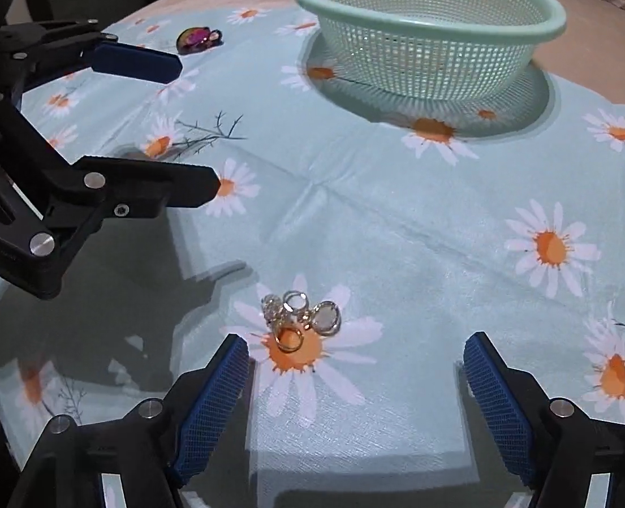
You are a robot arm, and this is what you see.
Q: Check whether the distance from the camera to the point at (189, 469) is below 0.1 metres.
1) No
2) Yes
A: 2)
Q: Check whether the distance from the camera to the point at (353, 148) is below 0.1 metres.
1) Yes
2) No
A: 2)
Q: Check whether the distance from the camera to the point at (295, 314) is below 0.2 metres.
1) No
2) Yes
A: 2)
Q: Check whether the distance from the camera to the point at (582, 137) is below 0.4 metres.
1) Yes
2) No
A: 1)
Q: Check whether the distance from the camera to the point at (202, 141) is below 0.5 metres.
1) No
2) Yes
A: 2)
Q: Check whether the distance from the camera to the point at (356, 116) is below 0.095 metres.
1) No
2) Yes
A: 1)
